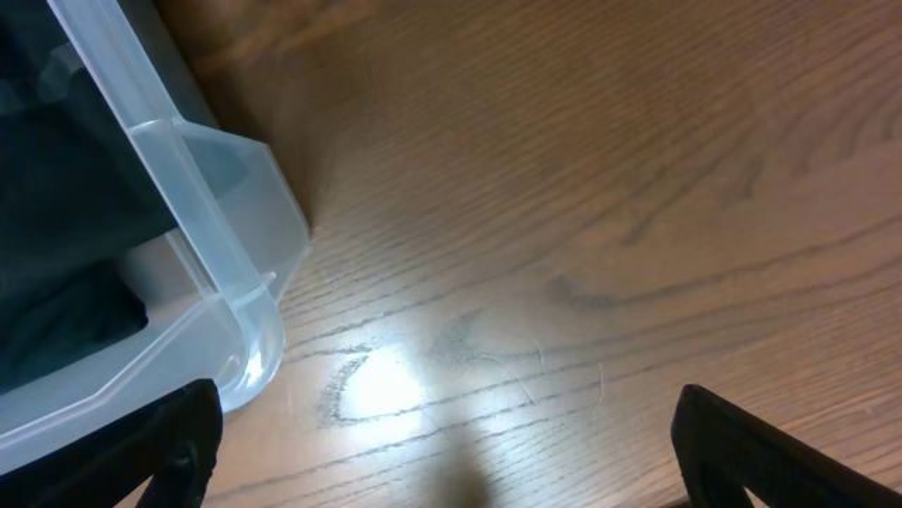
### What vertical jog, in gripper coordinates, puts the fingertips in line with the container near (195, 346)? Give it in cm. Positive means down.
10.0

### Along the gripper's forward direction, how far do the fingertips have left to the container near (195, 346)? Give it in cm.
16.1

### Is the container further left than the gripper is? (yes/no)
yes

